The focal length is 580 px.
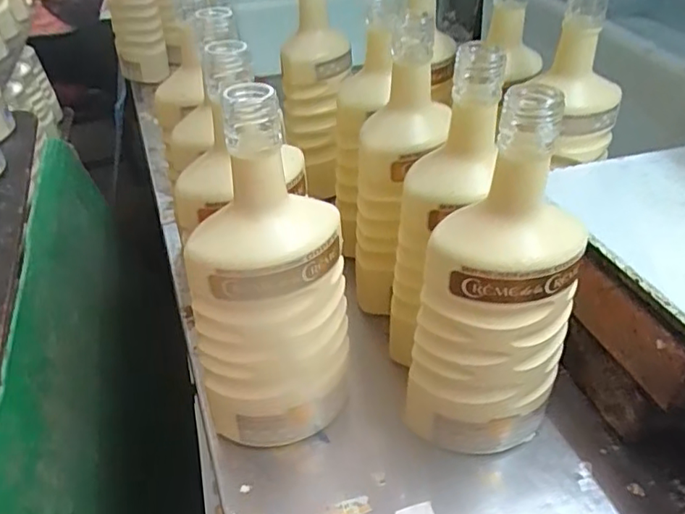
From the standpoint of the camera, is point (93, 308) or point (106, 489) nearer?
point (106, 489)

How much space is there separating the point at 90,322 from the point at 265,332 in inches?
15.98

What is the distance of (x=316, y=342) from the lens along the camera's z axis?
0.388 meters

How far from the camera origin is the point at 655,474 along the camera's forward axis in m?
0.406

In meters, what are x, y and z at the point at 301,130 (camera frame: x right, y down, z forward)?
(-0.044, -0.136, 0.624)

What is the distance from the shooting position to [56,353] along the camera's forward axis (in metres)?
0.603

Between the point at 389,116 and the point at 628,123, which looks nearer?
the point at 389,116

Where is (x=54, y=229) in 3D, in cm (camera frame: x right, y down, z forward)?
(-33.3, -3.2, 67.1)

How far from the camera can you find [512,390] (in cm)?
37.9

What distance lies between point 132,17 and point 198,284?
54.2 centimetres

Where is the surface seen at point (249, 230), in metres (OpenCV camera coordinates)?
(-0.055, -0.016, 0.342)

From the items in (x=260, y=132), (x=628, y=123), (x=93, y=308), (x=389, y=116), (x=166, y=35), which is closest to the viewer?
(x=260, y=132)

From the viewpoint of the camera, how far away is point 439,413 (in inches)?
15.83

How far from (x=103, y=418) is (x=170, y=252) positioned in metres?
0.213

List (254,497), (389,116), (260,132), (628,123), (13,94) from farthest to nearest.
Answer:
(13,94)
(628,123)
(389,116)
(254,497)
(260,132)

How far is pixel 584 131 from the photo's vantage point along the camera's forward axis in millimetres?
484

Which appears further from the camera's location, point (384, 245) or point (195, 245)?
point (384, 245)

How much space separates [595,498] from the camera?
0.396 metres

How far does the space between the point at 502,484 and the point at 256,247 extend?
0.242 m

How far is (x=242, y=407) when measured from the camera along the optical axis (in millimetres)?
405

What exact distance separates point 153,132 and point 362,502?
0.608 metres

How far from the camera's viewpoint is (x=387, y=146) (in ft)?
1.454
